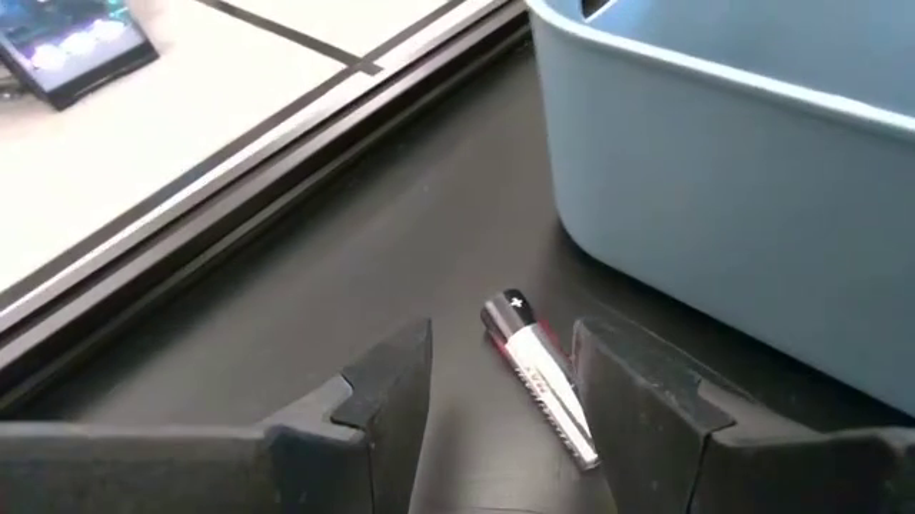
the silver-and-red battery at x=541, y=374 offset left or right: 0.011 m right.
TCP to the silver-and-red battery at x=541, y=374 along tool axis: 0.010 m.
